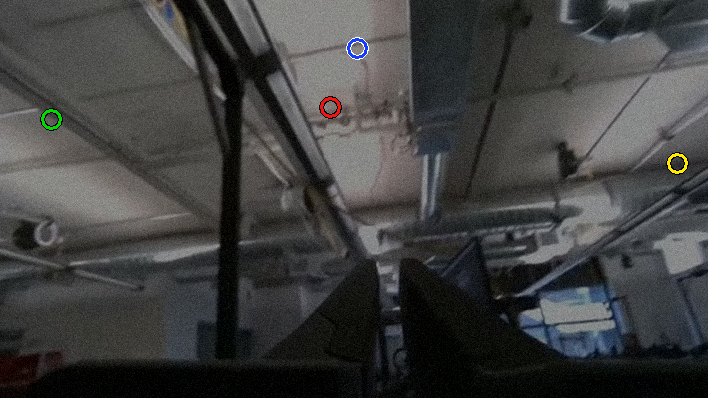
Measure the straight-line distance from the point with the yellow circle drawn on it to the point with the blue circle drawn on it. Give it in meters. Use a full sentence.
The real-world distance between the point with the yellow circle drawn on it and the point with the blue circle drawn on it is approximately 3.14 m.
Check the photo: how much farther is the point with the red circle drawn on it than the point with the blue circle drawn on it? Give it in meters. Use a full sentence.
From the viewpoint, the point with the red circle drawn on it is farther than the point with the blue circle drawn on it by approximately 0.41 m.
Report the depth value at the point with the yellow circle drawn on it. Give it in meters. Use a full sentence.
In this image, the depth of the point with the yellow circle drawn on it is roughly 3.59 m.
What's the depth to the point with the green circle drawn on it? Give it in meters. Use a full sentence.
From the viewpoint of this photo, the point with the green circle drawn on it is 2.45 m away.
